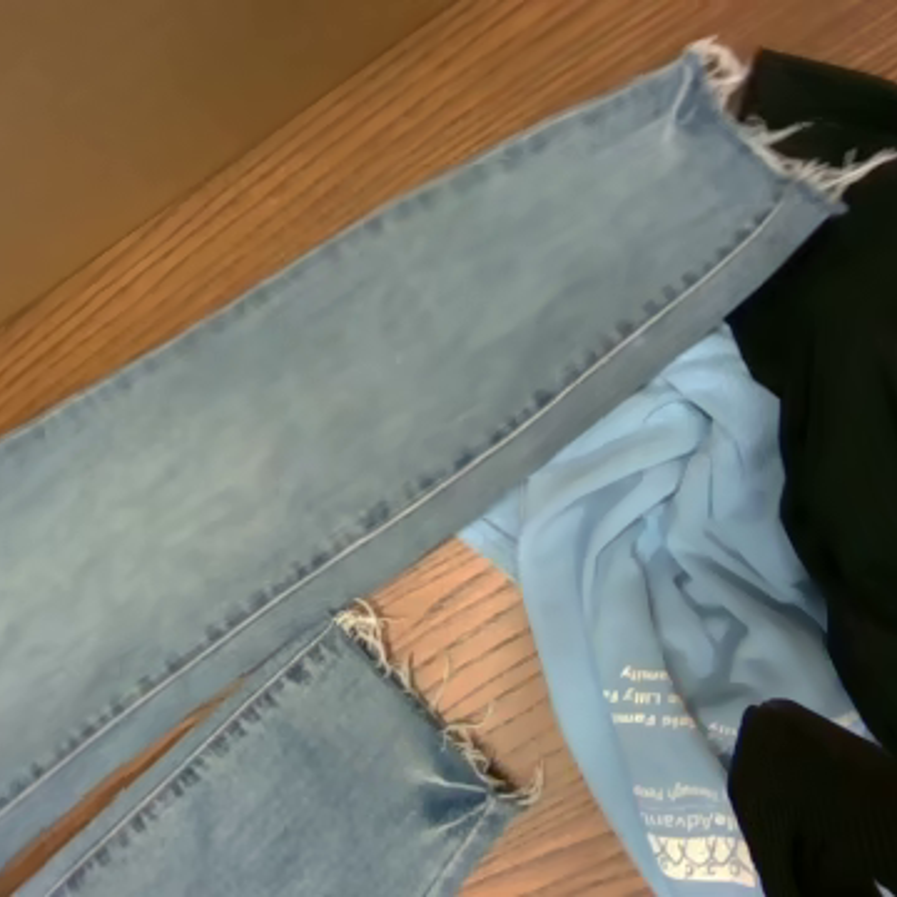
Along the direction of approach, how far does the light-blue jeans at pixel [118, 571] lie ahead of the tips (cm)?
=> Looks like 29.5 centimeters.
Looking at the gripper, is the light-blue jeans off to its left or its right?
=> Going by the photo, left.
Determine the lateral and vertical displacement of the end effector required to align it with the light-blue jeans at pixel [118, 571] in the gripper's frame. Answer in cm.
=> It's 13.0 centimeters to the left and 17.2 centimeters down.
